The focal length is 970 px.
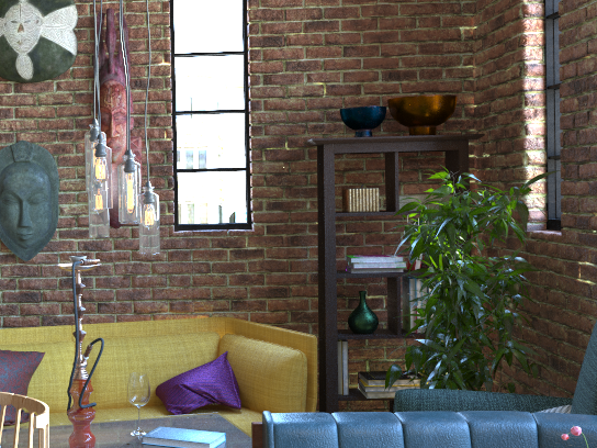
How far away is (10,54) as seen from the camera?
482 centimetres

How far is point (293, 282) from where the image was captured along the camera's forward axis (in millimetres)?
5167

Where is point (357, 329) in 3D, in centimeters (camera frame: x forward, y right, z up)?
(492, 28, -52)

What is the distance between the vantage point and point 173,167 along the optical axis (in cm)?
515

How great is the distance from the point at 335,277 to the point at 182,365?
866 millimetres

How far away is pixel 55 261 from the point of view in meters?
5.00

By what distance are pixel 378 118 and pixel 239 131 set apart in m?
0.80

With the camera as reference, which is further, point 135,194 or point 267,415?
point 135,194

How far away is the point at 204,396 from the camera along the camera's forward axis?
14.9 feet

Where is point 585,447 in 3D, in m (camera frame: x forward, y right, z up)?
(2.65, 0.71, -0.56)

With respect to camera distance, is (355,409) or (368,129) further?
(355,409)

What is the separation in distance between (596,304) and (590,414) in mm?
961

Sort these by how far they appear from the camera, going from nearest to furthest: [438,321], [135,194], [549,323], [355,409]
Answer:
[135,194] < [438,321] < [549,323] < [355,409]

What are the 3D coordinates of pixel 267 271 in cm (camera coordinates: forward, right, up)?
(515, -17, -25)

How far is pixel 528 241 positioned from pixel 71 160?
2257mm

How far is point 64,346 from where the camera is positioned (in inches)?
184

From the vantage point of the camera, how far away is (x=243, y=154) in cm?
524

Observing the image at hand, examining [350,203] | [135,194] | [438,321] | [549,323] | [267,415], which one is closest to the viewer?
[267,415]

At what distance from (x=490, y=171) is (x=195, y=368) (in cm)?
174

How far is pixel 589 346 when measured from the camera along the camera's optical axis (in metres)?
3.18

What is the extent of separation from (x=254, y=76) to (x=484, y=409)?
2211 millimetres

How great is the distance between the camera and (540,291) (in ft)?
14.5

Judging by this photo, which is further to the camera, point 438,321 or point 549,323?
point 549,323
